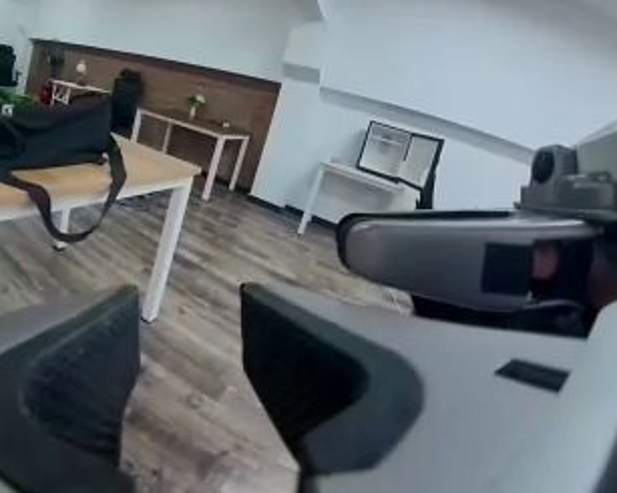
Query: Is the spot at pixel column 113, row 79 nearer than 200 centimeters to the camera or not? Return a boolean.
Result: False
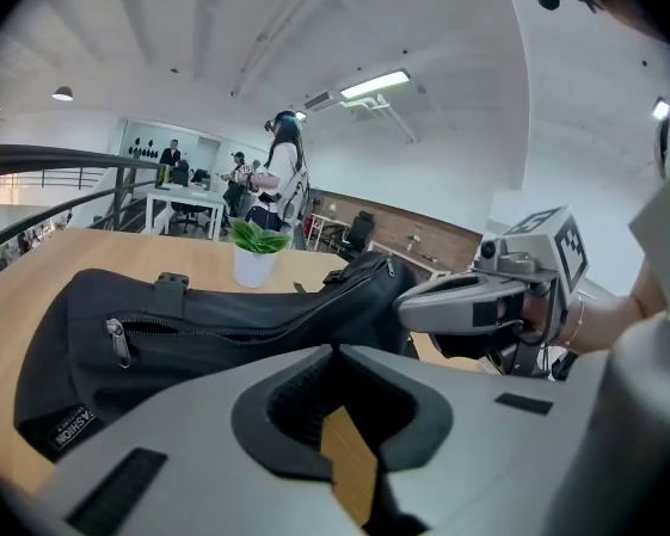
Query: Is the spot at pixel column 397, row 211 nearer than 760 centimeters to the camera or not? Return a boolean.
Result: True
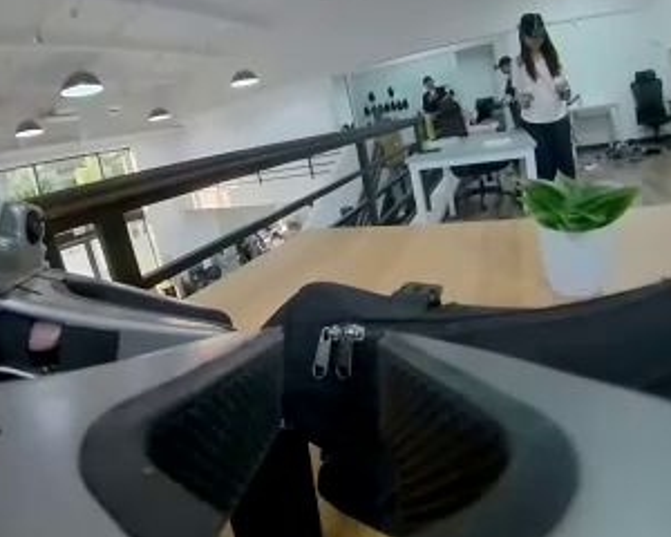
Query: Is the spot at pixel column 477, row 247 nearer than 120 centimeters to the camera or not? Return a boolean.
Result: True
